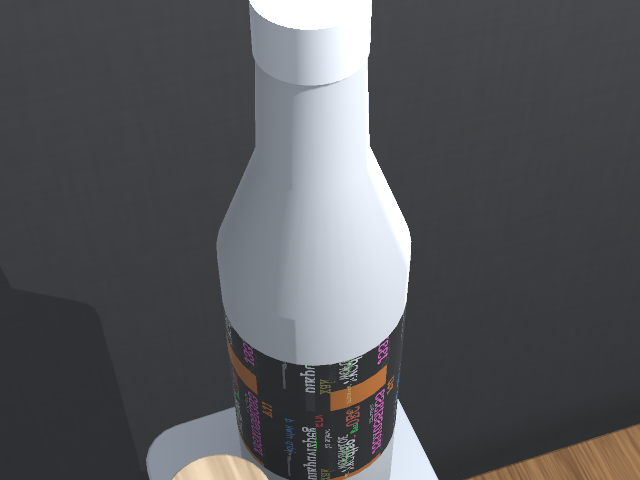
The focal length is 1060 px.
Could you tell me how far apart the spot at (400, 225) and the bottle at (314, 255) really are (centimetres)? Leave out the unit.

3.4

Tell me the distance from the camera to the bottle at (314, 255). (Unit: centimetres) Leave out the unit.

29.6

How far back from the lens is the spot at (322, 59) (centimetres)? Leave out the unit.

25.3

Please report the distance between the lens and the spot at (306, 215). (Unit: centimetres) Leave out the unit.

29.0

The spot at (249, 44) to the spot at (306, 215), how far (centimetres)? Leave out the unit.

11.9

